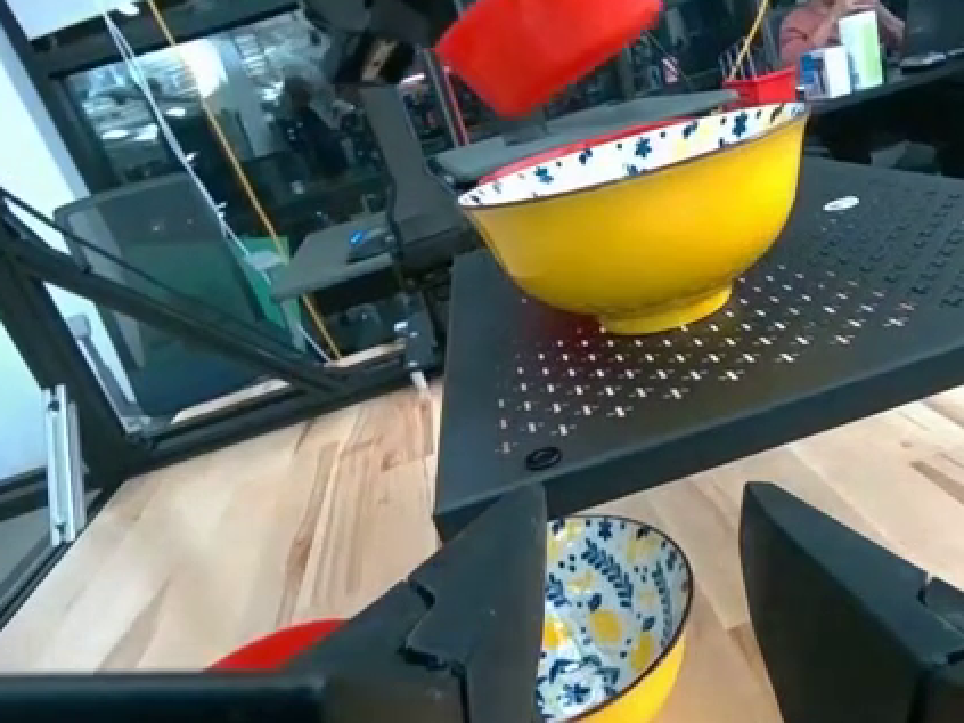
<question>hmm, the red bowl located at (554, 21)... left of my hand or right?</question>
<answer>Left.</answer>
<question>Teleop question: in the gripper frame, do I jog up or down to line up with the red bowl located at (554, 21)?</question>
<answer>Up.</answer>
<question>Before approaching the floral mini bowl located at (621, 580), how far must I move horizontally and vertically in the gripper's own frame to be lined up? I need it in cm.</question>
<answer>1.1 centimeters to the right / 14.0 centimeters down.</answer>
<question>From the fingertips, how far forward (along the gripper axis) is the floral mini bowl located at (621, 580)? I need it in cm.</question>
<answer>18.3 centimeters.</answer>
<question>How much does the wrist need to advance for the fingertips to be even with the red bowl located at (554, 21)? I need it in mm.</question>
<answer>287 millimeters.</answer>
